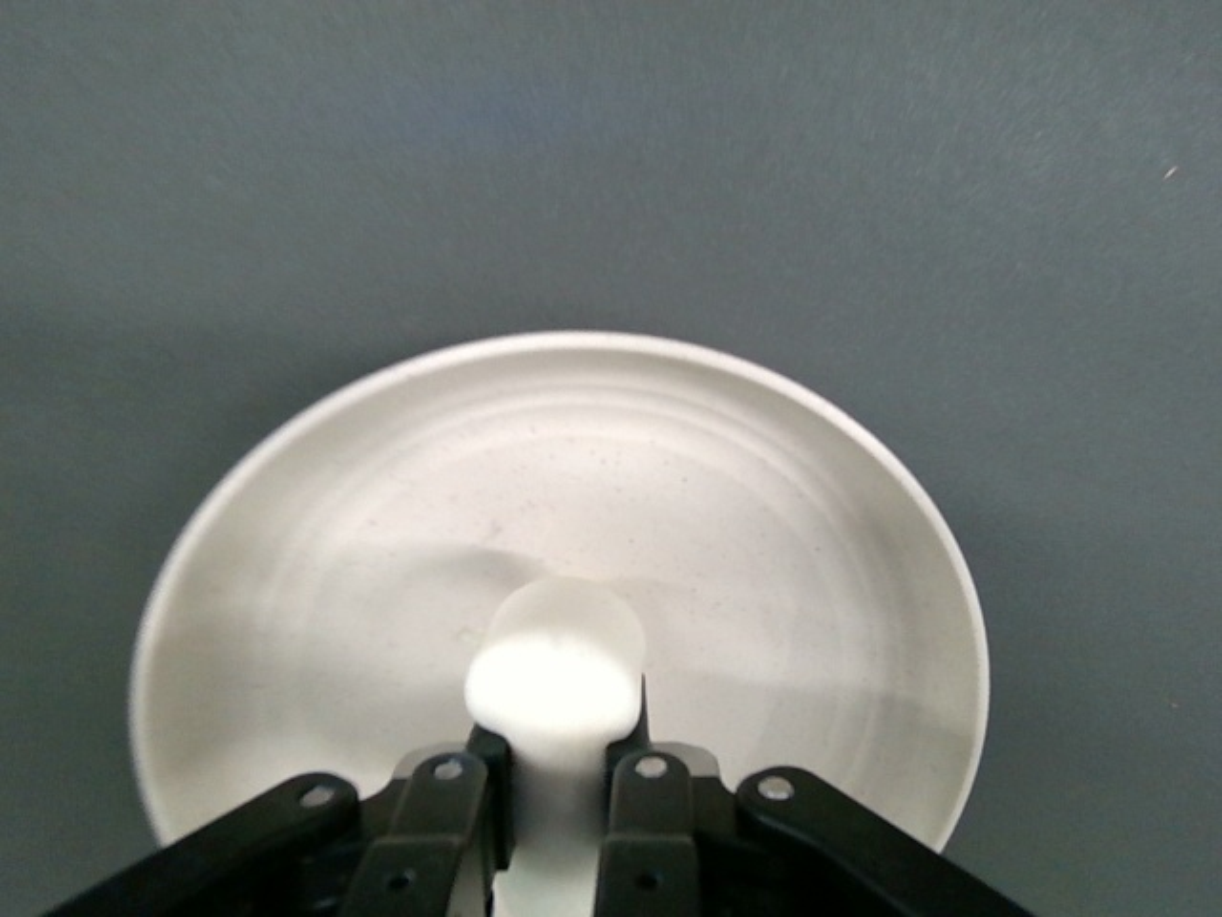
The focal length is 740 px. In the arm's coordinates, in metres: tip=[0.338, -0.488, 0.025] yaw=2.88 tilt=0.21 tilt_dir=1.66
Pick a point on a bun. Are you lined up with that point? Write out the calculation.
Bun: at (556, 684)
Spot straight below the gripper: (570, 746)
Offset right in the picture ≈ -0.002 m
Offset up in the picture ≈ 0.034 m
Picture right, in the arm's axes = (cos(yaw), sin(yaw)) = (cos(2.88), sin(2.88)) = (-0.966, 0.259)
Picture up, in the arm's axes = (-sin(yaw), cos(yaw)) = (-0.259, -0.966)
Move = offset right * picture right + offset up * picture up = -0.002 * (-0.966, 0.259) + 0.034 * (-0.259, -0.966) = (-0.007, -0.033) m
New position = tip + move = (0.338, -0.488) + (-0.007, -0.033) = (0.331, -0.521) m
Distance to move = sqrt((-0.007)^2 + (-0.033)^2) = 0.034 m
Lined up (within 0.02 m)? 0.034 >= 0.02, so no
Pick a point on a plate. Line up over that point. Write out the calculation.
Plate: at (800, 554)
Spot straight below the gripper: (570, 746)
Offset right in the picture ≈ 0.059 m
Offset up in the picture ≈ 0.032 m
Picture right, in the arm's axes = (cos(yaw), sin(yaw)) = (cos(2.88), sin(2.88)) = (-0.966, 0.259)
Picture up, in the arm's axes = (-sin(yaw), cos(yaw)) = (-0.259, -0.966)
Move = offset right * picture right + offset up * picture up = 0.059 * (-0.966, 0.259) + 0.032 * (-0.259, -0.966) = (-0.065, -0.016) m
New position = tip + move = (0.338, -0.488) + (-0.065, -0.016) = (0.273, -0.504) m
Distance to move = sqrt((-0.065)^2 + (-0.016)^2) = 0.067 m
Already lined up (within 0.02 m)? 0.067 >= 0.02, so no
